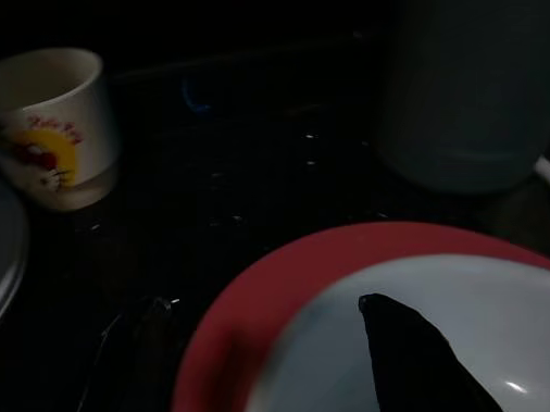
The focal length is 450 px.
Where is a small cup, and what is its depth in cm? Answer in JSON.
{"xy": [47, 125], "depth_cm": 25.2}
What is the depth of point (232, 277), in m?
0.252
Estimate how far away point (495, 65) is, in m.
0.227
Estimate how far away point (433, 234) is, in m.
0.243
